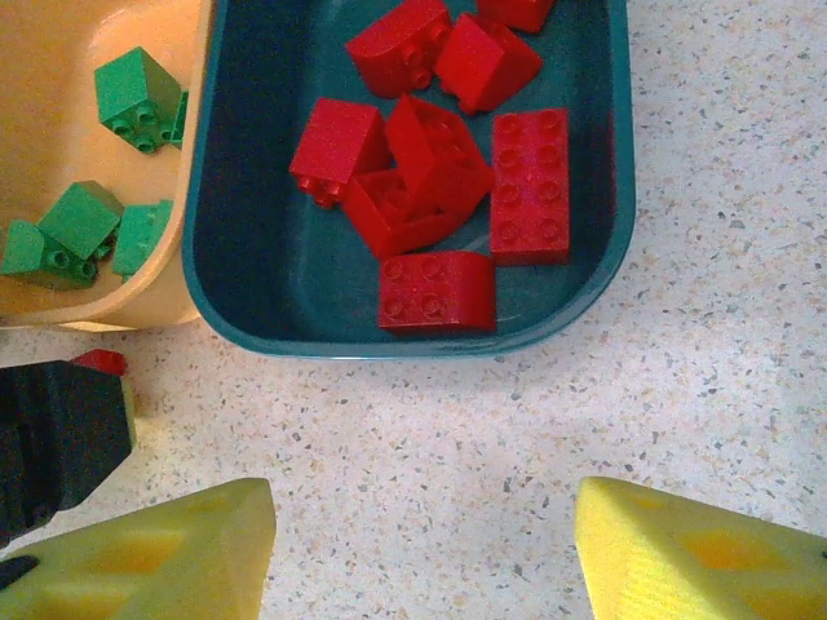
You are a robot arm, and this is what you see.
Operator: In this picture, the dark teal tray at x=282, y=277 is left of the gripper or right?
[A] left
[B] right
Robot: A
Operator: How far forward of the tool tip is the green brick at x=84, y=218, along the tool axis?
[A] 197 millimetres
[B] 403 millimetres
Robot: A
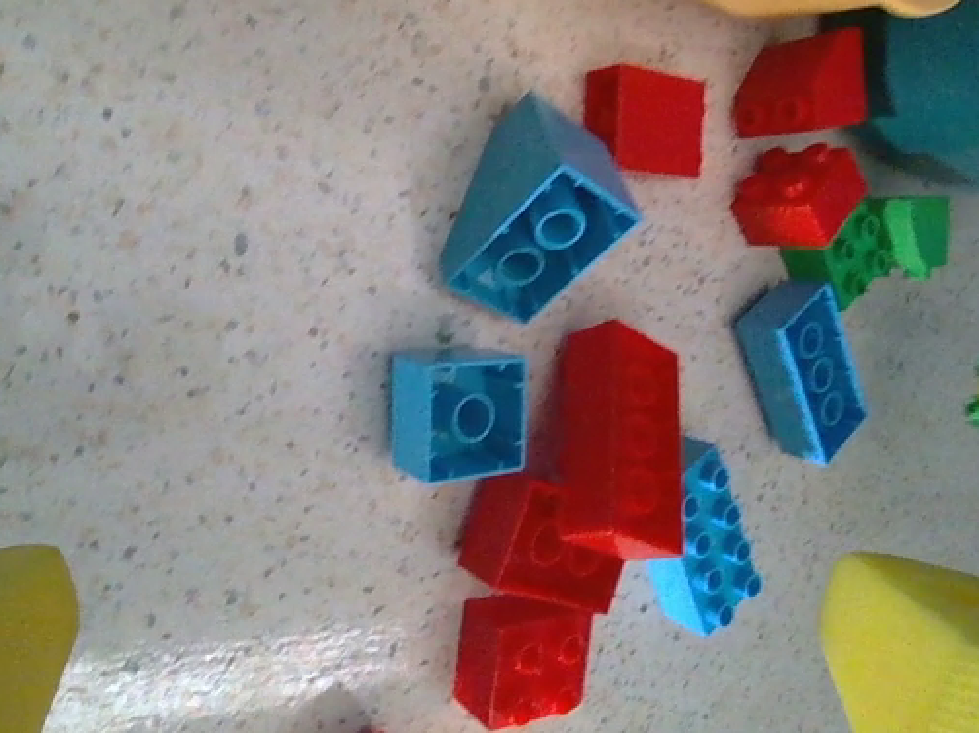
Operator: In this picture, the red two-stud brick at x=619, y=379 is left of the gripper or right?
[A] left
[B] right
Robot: B
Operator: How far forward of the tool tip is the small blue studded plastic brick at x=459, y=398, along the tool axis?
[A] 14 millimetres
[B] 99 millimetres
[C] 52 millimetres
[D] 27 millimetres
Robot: B
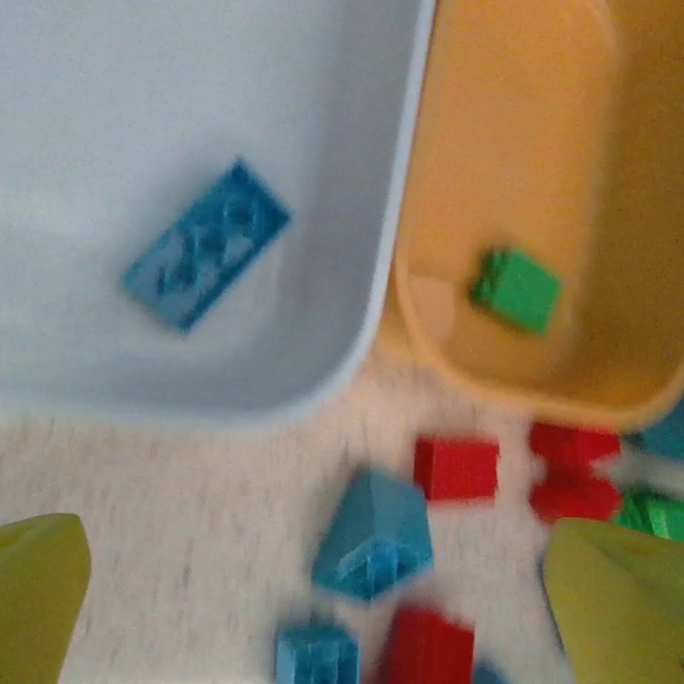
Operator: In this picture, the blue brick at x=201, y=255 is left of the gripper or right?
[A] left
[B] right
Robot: A
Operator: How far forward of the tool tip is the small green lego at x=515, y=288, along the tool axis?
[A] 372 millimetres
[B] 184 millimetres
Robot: B
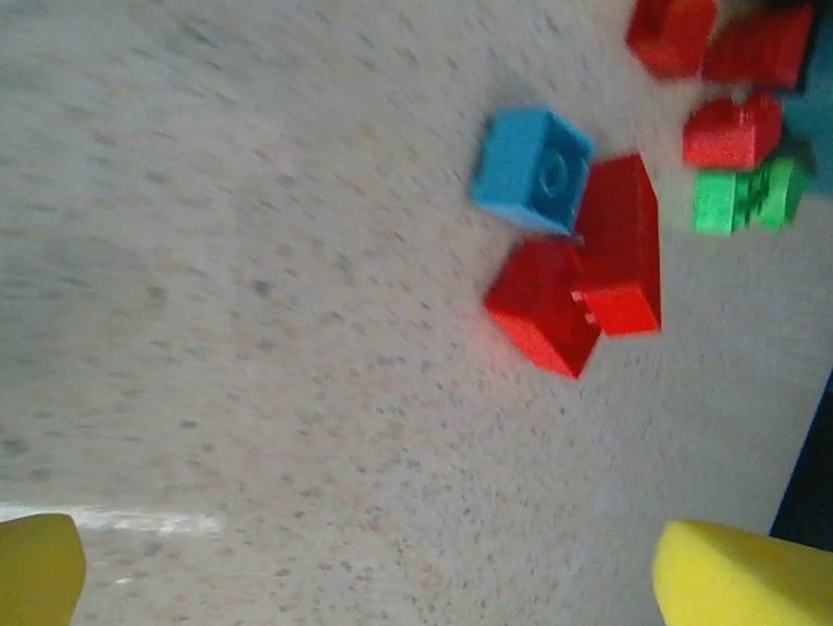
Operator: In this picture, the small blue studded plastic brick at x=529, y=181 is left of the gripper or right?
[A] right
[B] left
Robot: A
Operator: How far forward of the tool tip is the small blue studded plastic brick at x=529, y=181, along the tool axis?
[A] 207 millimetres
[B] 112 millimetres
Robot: B
